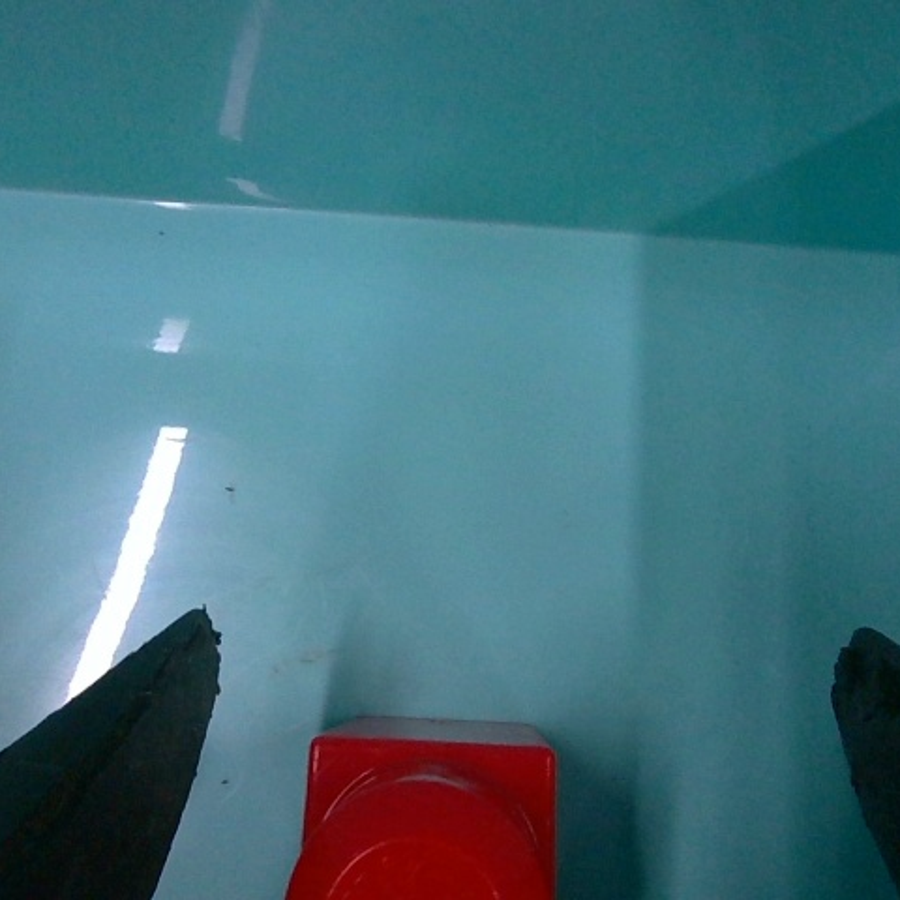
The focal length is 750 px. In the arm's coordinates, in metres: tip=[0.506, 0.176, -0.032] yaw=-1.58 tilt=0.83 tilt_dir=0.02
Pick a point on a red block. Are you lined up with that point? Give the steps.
Red block: pixel (430, 807)
Where the gripper would land, going straight down: (519, 657)
Error right in the picture: about -0.011 m
Error up in the picture: about -0.018 m
Picture right, in the arm's axes = (cos(yaw), sin(yaw)) = (cos(-1.58), sin(-1.58)) = (-0.009, -1.000)
Picture up, in the arm's axes = (-sin(yaw), cos(yaw)) = (1.000, -0.009)
Move = error right * picture right + error up * picture up = -0.011 * (-0.009, -1.000) + (-0.018) * (1.000, -0.009) = (-0.018, 0.011) m
New position = tip + move = (0.506, 0.176) + (-0.018, 0.011) = (0.488, 0.187) m
Length of the move = sqrt((-0.018)^2 + 0.011^2) = 0.021 m
Lined up (within 0.02 m)? 0.021 >= 0.02, so no
